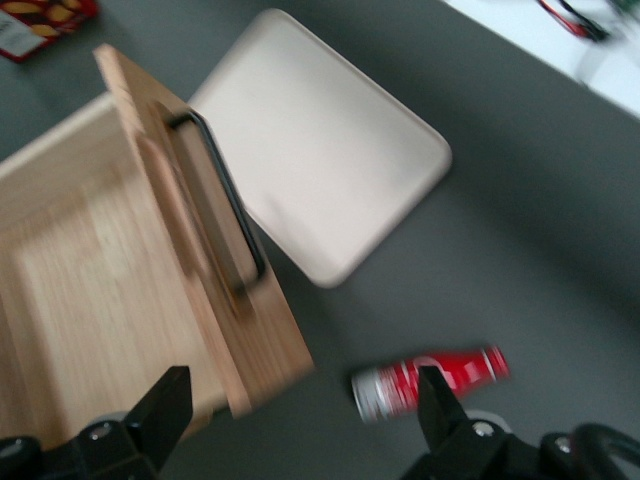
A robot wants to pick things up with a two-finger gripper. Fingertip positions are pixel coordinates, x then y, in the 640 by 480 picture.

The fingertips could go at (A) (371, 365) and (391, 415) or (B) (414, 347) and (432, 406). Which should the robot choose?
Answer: A

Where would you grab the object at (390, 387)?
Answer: [[377, 361], [396, 416]]

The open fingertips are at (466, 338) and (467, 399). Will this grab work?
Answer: Yes

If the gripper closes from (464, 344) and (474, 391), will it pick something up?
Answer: Yes

